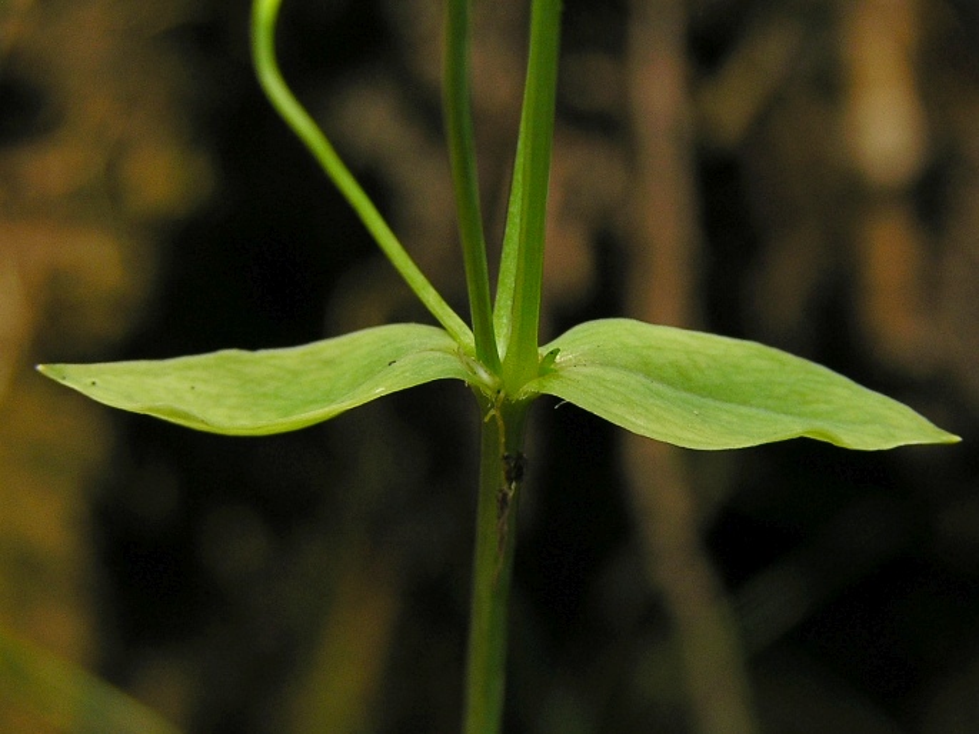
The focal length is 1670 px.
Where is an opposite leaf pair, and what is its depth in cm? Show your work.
Location: (583, 376)
Endpoints: (40, 369), (955, 440)
Apparent size = sqrt((955 - 40)^2 + (440 - 369)^2) = 918 px
Actual size ≈ 5.5 cm
Distance = focal length * actual size / apparent size = 1670 * 5.5 / 918 = 10.0 cm
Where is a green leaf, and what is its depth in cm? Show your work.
Location: (719, 391)
Endpoints: (543, 349), (955, 439)
Apparent size = sqrt((955 - 543)^2 + (439 - 349)^2) = 422 px
Actual size ≈ 2.5 cm
Distance = focal length * actual size / apparent size = 1670 * 2.5 / 422 = 9.9 cm
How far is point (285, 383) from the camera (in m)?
0.101
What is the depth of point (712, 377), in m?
0.101
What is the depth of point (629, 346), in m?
0.101
